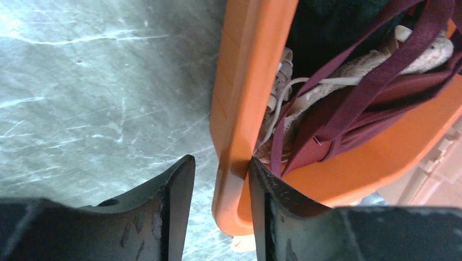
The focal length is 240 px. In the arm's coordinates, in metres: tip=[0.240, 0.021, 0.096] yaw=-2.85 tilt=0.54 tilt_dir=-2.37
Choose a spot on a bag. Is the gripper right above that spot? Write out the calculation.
Bag: at (360, 110)
Where the gripper would land: (220, 159)
Error right in the image ≈ 0.078 m
Error up in the image ≈ 0.031 m
Image right, in the arm's axes = (cos(yaw), sin(yaw)) = (cos(-2.85), sin(-2.85)) = (-0.958, -0.287)
Image up, in the arm's axes = (-sin(yaw), cos(yaw)) = (0.287, -0.958)
Move = error right × image right + error up × image up = 0.078 × (-0.958, -0.287) + 0.031 × (0.287, -0.958) = (-0.066, -0.052) m
Target = tip + move = (0.240, 0.021) + (-0.066, -0.052) = (0.174, -0.031) m
Length of the move = √((-0.066)² + (-0.052)²) = 0.084 m
Lined up (within 0.02 m)? 0.084 ≥ 0.02, so no
